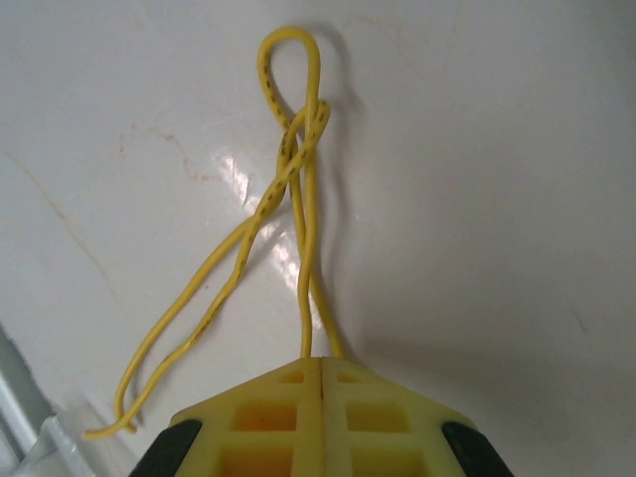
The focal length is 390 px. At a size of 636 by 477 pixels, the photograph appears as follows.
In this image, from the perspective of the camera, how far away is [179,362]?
4.82 inches

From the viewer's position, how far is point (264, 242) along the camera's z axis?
10.7cm

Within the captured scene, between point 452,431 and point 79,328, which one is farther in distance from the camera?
point 79,328

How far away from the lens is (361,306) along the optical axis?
0.102 meters

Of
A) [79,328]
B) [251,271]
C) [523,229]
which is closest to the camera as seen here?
[523,229]

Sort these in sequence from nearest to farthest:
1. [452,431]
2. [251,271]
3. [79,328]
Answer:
[452,431] → [251,271] → [79,328]

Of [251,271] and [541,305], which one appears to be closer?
[541,305]

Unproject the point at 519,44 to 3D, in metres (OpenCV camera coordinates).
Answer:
(0.043, -0.042, 0.083)

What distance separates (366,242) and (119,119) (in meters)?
0.082

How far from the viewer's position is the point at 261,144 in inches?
4.07

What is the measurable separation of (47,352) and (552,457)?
6.36 inches

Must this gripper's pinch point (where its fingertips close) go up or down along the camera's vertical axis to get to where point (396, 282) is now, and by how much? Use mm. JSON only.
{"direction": "up", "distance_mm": 23}

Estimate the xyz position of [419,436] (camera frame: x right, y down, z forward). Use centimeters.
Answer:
(1.6, 3.1, 6.0)

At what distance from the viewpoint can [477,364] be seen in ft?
0.312

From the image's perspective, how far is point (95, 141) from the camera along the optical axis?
0.392 feet

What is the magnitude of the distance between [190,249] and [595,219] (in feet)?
0.336

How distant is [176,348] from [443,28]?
0.114 meters

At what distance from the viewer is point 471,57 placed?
0.086 meters

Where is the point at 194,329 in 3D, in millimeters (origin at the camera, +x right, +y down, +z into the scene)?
(-37, 28, 119)

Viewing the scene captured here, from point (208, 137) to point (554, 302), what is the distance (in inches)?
3.78

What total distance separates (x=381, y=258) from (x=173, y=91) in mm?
74

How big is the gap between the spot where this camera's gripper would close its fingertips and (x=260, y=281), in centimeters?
3.1

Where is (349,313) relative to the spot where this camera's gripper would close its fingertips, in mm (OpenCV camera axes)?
(7, -14, 9)

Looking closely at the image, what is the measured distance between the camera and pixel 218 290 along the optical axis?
114 millimetres

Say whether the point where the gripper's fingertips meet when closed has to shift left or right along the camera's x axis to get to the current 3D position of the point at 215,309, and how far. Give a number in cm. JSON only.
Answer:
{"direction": "left", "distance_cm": 3.1}

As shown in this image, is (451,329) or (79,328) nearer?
(451,329)

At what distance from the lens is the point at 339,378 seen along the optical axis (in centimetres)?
8.1
